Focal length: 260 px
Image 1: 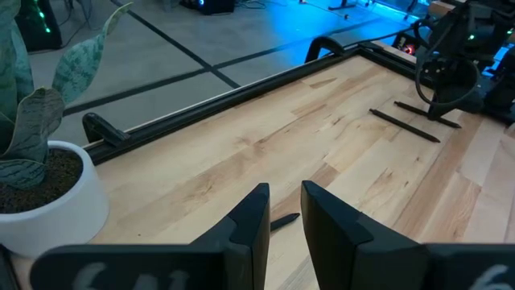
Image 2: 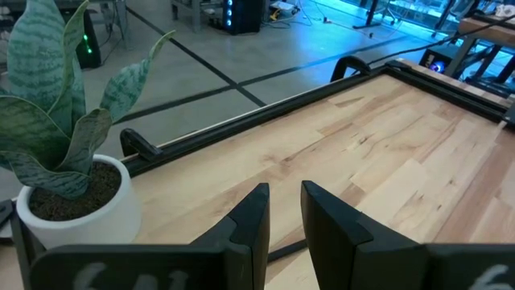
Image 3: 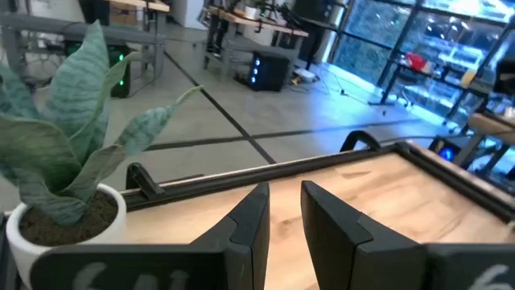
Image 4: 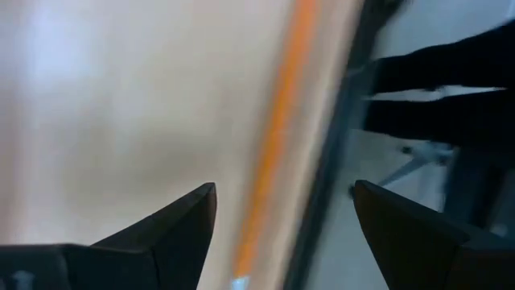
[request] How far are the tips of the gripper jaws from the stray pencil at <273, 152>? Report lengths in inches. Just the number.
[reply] 1.1
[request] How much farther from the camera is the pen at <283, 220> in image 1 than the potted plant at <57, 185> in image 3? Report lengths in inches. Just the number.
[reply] 4.7
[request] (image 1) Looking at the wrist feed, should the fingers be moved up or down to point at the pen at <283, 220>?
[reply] down
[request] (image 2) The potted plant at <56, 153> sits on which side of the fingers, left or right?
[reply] left
